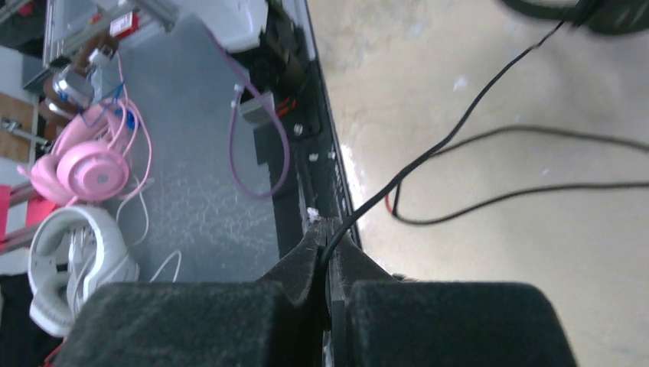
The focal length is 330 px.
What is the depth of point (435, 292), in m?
0.03
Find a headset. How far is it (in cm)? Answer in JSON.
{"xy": [61, 288], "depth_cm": 54.6}
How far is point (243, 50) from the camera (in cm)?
38.7
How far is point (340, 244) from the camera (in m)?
0.11
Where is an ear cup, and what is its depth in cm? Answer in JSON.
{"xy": [93, 167], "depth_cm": 55.8}
